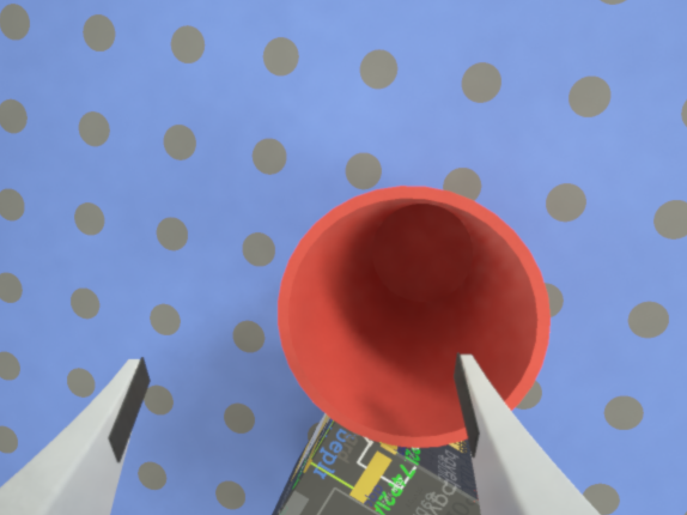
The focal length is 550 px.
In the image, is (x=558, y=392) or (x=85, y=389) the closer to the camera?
(x=558, y=392)

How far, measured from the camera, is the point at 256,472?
0.270 m

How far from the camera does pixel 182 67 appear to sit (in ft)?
0.784

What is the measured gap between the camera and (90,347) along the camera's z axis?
0.897ft

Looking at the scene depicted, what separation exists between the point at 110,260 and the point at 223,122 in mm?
86

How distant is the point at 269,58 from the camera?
23.2 cm

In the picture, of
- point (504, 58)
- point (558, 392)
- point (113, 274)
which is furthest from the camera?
point (113, 274)

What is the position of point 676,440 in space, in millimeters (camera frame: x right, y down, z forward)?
(140, 76, 233)

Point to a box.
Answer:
(377, 489)

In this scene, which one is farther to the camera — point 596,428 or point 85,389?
point 85,389

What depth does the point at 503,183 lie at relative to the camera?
0.225 m

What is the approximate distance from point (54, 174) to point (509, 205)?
0.677 ft

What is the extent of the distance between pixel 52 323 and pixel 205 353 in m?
0.080

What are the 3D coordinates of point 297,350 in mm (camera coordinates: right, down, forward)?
(-12, 25, 148)

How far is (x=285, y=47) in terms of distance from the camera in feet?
0.754

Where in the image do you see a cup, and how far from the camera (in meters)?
(411, 313), 0.224 meters

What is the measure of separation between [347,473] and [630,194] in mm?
151

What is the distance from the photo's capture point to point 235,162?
0.797ft

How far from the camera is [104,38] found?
243 millimetres
